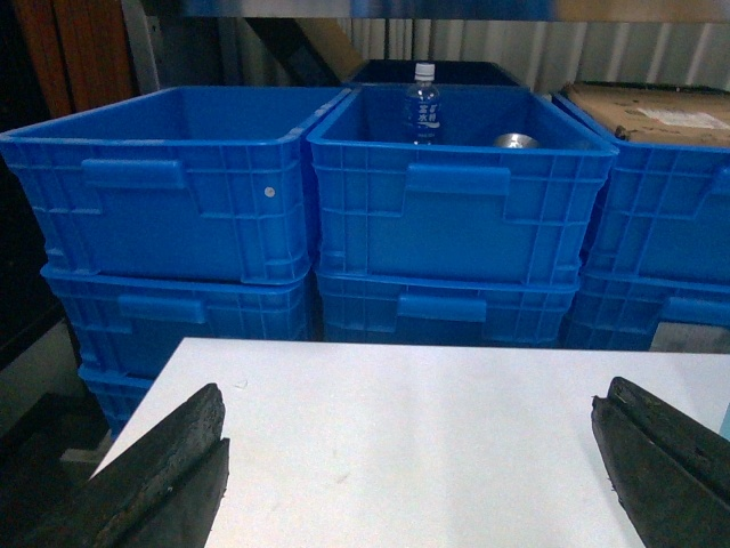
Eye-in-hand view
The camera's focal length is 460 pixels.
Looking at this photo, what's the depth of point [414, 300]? approx. 54.2 centimetres
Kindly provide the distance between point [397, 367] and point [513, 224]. approx. 19.8 centimetres
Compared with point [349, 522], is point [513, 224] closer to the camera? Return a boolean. false
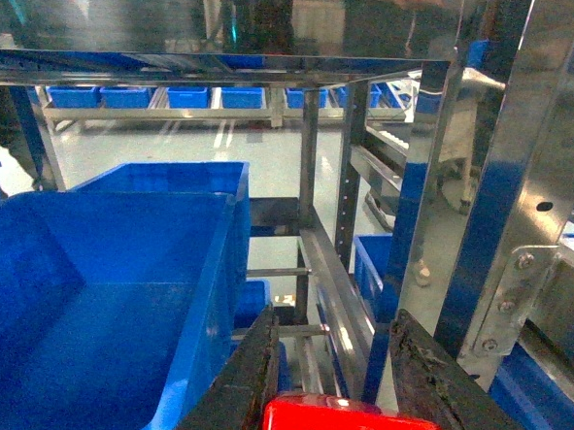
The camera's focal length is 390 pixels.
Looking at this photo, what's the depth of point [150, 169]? approx. 103.5 centimetres
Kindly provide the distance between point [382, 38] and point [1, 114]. approx. 104.7 centimetres
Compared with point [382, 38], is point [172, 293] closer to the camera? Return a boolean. false
